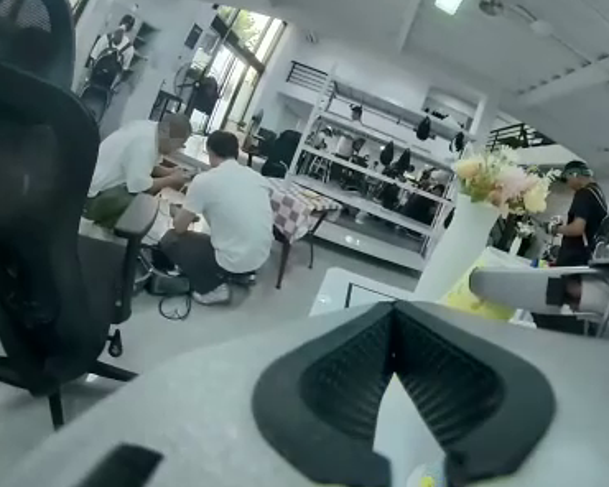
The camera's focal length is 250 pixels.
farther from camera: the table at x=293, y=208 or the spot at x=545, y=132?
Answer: the spot at x=545, y=132
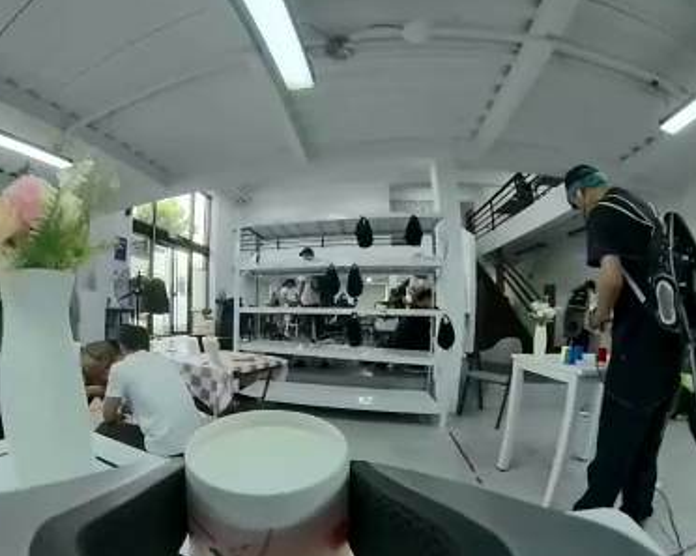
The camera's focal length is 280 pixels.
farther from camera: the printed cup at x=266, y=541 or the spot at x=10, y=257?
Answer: the spot at x=10, y=257
